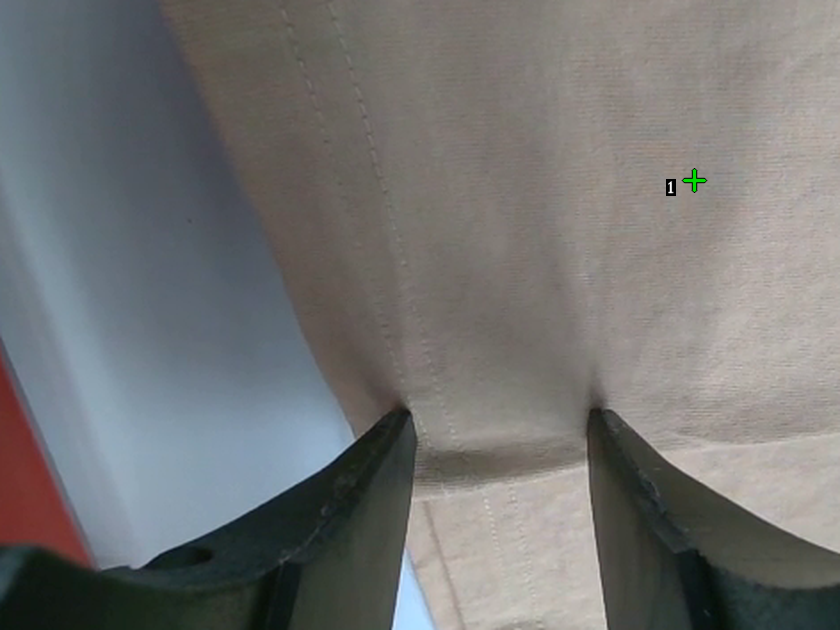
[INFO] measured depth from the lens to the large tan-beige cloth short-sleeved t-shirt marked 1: 12.1 cm
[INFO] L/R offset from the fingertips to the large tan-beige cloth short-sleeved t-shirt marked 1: right by 3.5 cm
